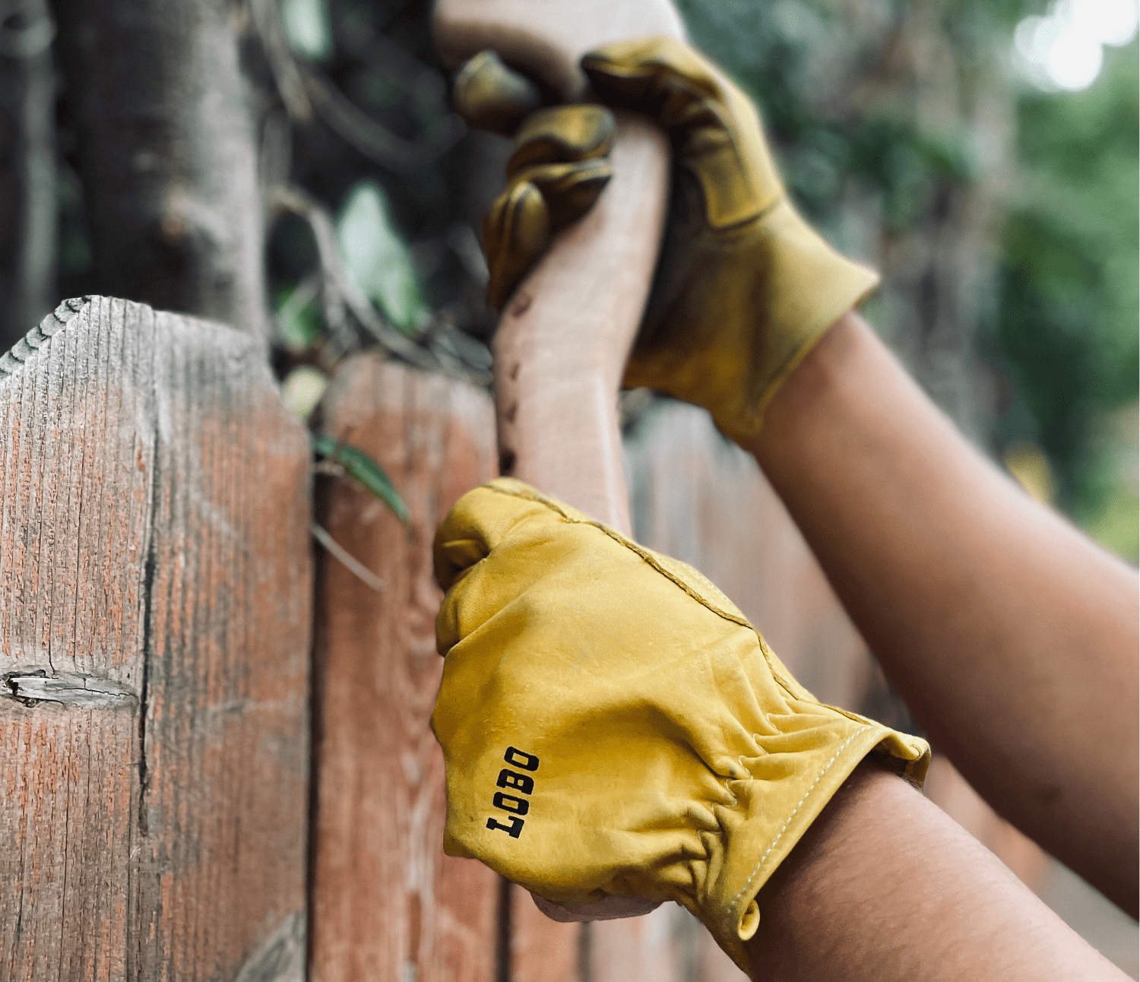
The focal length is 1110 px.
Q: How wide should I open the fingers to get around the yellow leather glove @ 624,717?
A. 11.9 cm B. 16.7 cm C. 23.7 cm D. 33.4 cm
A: A.
